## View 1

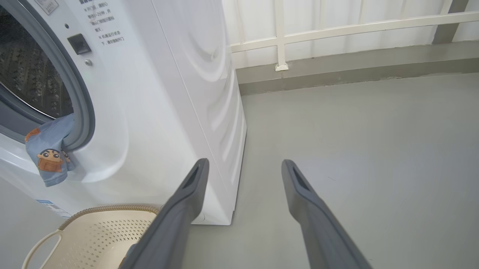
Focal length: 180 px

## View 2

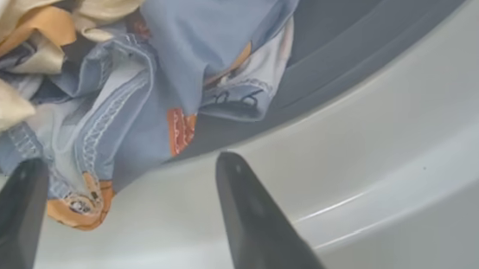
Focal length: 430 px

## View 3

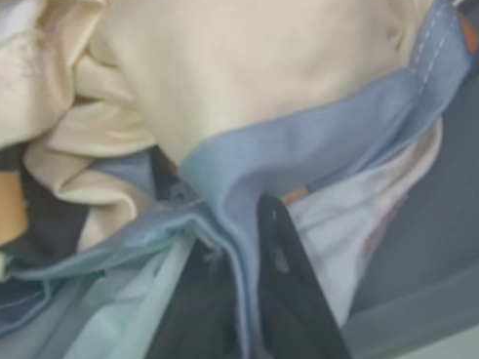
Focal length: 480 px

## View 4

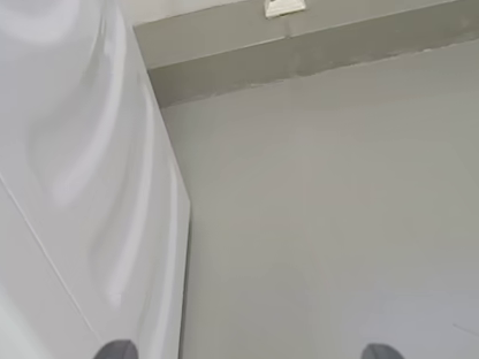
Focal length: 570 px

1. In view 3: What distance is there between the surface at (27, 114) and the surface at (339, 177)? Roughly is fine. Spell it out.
six centimetres
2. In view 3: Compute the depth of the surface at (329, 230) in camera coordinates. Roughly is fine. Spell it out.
ten centimetres
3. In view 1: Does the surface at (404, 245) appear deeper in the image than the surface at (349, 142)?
no
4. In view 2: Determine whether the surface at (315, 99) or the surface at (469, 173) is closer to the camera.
the surface at (315, 99)
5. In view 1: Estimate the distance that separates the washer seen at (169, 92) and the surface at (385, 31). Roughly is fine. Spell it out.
one hundred four centimetres
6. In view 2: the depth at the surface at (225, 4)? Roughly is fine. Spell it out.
sixteen centimetres
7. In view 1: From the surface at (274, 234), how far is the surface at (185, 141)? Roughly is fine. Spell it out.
twenty-nine centimetres
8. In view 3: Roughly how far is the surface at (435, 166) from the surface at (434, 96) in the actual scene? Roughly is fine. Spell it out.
two centimetres
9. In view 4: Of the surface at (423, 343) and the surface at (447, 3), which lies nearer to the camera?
the surface at (423, 343)
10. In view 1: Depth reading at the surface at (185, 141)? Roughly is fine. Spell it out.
twenty-five centimetres
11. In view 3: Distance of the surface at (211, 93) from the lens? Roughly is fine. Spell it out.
nine centimetres
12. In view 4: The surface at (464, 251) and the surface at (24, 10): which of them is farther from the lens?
the surface at (464, 251)
